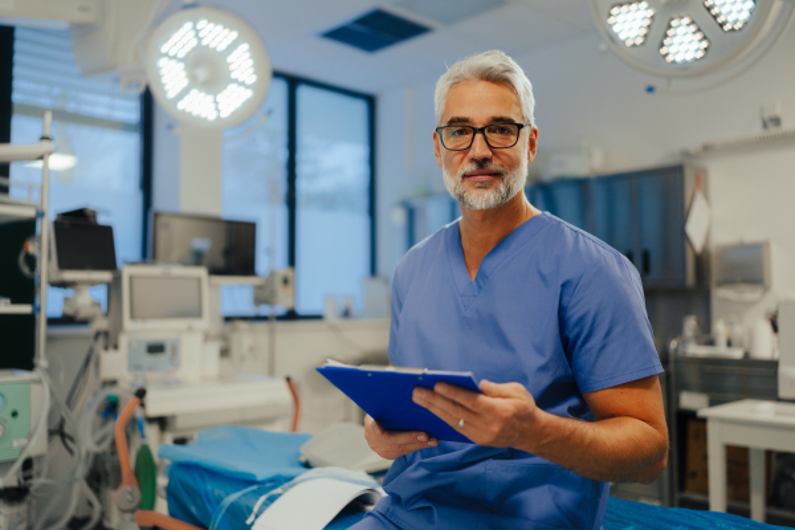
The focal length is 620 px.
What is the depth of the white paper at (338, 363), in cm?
95.5
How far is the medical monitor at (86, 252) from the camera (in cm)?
268.4
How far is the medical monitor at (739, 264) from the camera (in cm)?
371.1
